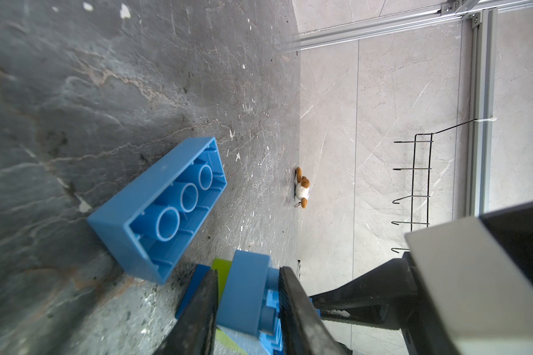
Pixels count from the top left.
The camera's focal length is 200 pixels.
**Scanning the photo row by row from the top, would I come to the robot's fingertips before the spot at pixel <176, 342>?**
yes

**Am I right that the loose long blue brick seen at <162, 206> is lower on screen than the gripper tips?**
no

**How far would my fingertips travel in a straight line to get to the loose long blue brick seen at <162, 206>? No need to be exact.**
0.05 metres

